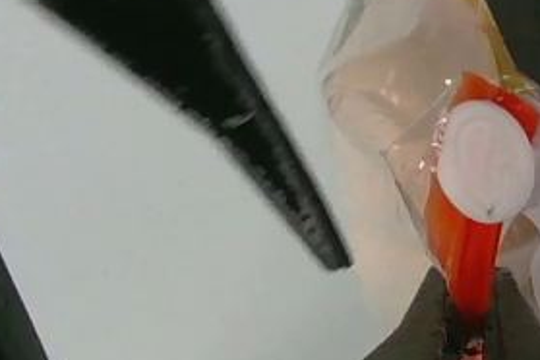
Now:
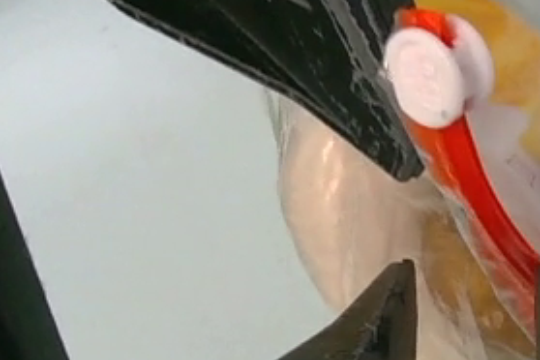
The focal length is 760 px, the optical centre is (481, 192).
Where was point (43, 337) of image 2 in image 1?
out of view
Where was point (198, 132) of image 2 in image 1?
out of view
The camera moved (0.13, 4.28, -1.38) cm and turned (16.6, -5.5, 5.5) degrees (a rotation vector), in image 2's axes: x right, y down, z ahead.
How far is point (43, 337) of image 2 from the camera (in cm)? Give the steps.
Match in image 1: out of view, so can't triangulate
Depth by eye ≈ 43.2 cm
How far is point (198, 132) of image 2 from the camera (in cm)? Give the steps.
Match in image 1: out of view, so can't triangulate
Depth by eye ≈ 44.8 cm
